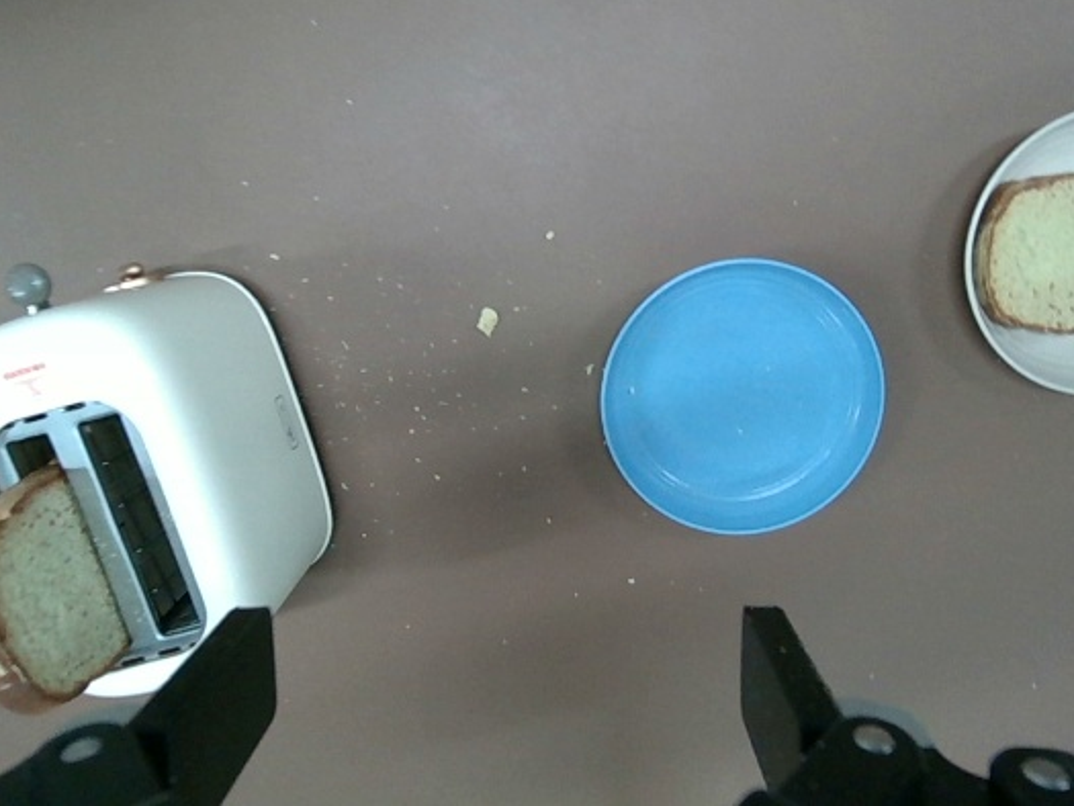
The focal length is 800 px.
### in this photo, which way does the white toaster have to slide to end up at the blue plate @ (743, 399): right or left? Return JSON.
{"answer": "right"}

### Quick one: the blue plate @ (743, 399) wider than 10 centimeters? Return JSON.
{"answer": true}

